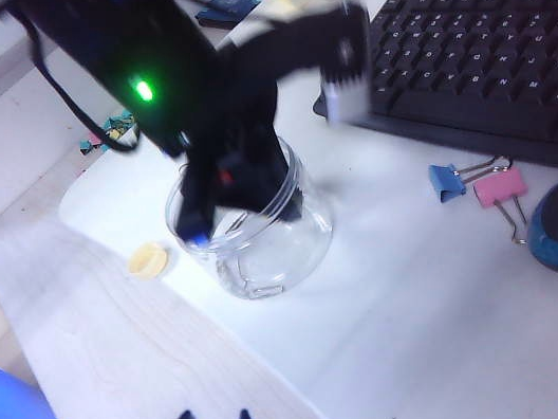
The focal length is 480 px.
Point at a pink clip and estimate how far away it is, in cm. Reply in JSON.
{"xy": [505, 185], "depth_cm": 29.2}
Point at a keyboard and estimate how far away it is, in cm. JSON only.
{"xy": [484, 67], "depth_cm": 33.3}
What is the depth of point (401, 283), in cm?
29.2
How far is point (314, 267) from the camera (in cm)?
33.1
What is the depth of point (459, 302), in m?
0.27
